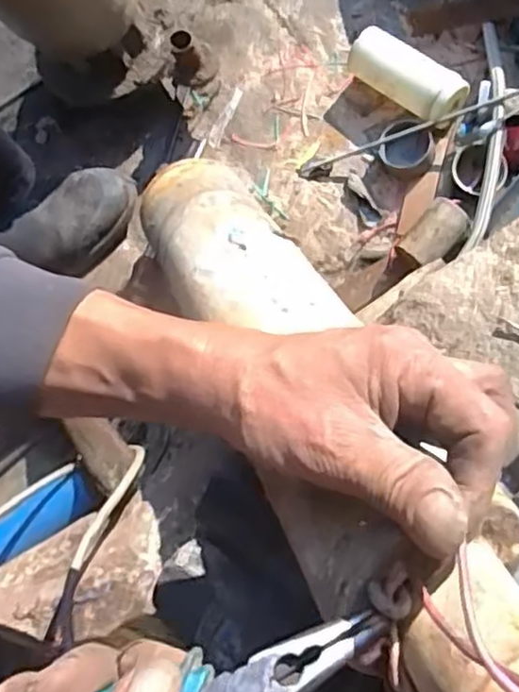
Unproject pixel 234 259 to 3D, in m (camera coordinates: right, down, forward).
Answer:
(-0.016, -0.062, 0.470)

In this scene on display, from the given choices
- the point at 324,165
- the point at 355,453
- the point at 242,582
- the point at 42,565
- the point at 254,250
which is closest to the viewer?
the point at 355,453

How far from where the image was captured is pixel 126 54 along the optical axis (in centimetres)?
66.0

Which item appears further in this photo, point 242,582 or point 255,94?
point 255,94

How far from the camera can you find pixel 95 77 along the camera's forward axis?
683 mm

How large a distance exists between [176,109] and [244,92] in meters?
0.077

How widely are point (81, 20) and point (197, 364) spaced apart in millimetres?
426

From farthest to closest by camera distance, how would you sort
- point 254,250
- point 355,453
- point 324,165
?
point 324,165
point 254,250
point 355,453

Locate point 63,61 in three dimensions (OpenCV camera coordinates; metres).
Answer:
(-0.197, -0.290, 0.680)

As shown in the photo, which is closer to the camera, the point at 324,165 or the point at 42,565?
the point at 42,565

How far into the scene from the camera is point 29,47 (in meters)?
0.803

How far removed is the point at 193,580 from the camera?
1.389 feet

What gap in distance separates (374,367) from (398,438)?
2.8 cm

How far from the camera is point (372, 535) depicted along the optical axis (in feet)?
0.951

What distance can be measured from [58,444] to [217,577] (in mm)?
303

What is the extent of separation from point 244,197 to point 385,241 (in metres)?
0.162

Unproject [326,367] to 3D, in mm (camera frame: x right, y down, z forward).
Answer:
(27, 7, 268)

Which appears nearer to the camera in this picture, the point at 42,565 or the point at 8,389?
the point at 8,389

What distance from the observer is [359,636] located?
0.903 ft

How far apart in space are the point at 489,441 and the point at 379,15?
0.613m

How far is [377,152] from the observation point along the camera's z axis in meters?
0.655

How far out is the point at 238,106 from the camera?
2.333 feet

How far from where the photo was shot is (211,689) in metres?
0.272
